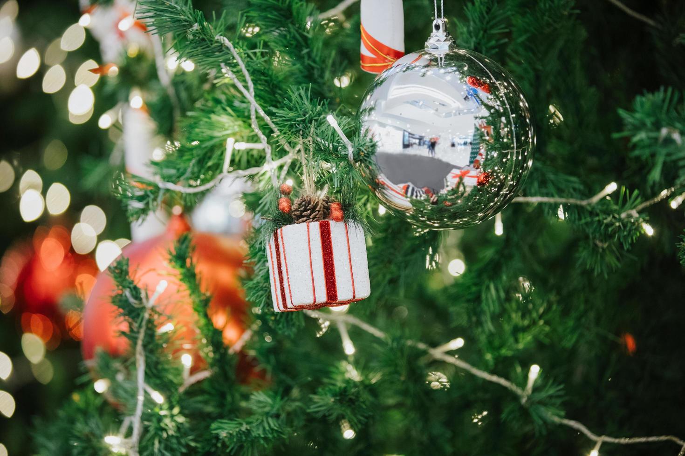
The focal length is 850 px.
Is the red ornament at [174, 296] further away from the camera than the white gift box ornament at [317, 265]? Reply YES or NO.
YES
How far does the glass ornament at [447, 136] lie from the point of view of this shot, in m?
approximately 0.367 m
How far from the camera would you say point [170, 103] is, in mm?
approximately 572 mm
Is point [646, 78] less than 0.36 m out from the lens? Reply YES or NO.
NO
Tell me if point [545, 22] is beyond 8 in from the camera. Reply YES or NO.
YES
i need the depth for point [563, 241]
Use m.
approximately 0.660 m
